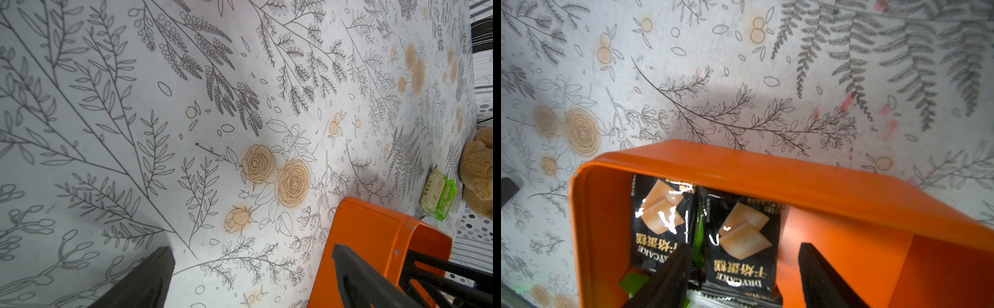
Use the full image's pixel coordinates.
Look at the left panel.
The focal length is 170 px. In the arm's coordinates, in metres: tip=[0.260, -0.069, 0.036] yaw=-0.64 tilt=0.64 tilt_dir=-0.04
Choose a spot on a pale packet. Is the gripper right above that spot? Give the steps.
Pale packet: at (433, 190)
Where the gripper would land: (227, 228)
Gap right in the picture: about 0.402 m
Gap up in the picture: about -0.039 m, after correcting for the viewing angle (in raw pixels, the point is above the landing spot)
Picture right, in the arm's axes = (cos(yaw), sin(yaw)) = (cos(-0.64), sin(-0.64)) = (0.802, -0.597)
Picture up, in the arm's axes = (-sin(yaw), cos(yaw)) = (0.597, 0.802)
Move = gap right * picture right + gap up * picture up = 0.402 * (0.802, -0.597) + (-0.039) * (0.597, 0.802) = (0.299, -0.271) m
Goal = tip + move = (0.260, -0.069) + (0.299, -0.271) = (0.559, -0.340) m
Distance to move = sqrt(0.299^2 + (-0.271)^2) = 0.404 m
Lined up (within 0.02 m)? 0.404 >= 0.02, so no
